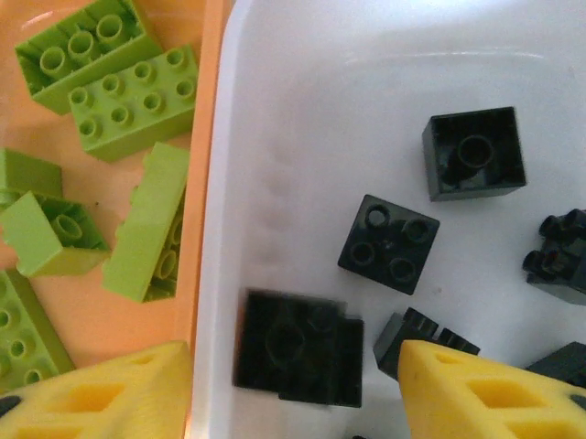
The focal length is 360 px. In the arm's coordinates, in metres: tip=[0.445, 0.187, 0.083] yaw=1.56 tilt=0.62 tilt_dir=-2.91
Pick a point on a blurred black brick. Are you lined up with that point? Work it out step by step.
Blurred black brick: pixel (298, 347)
Spot straight below the gripper: (315, 332)
Error right in the picture ≈ -0.007 m
Error up in the picture ≈ -0.006 m
Picture right, in the arm's axes = (cos(yaw), sin(yaw)) = (cos(1.56), sin(1.56)) = (0.011, 1.000)
Picture up, in the arm's axes = (-sin(yaw), cos(yaw)) = (-1.000, 0.011)
Move = error right * picture right + error up * picture up = -0.007 * (0.011, 1.000) + (-0.006) * (-1.000, 0.011) = (0.006, -0.007) m
Target = tip + move = (0.445, 0.187) + (0.006, -0.007) = (0.451, 0.180) m
Distance to move = sqrt(0.006^2 + (-0.007)^2) = 0.009 m
Lined up (within 0.02 m)? 0.009 < 0.02, so yes
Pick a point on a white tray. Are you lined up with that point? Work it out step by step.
White tray: pixel (302, 110)
Spot straight below the gripper: (315, 332)
Error right in the picture ≈ -0.006 m
Error up in the picture ≈ 0.100 m
Picture right, in the arm's axes = (cos(yaw), sin(yaw)) = (cos(1.56), sin(1.56)) = (0.011, 1.000)
Picture up, in the arm's axes = (-sin(yaw), cos(yaw)) = (-1.000, 0.011)
Move = error right * picture right + error up * picture up = -0.006 * (0.011, 1.000) + 0.100 * (-1.000, 0.011) = (-0.100, -0.005) m
Target = tip + move = (0.445, 0.187) + (-0.100, -0.005) = (0.345, 0.182) m
Distance to move = sqrt((-0.100)^2 + (-0.005)^2) = 0.100 m
Lined up (within 0.02 m)? 0.100 >= 0.02, so no
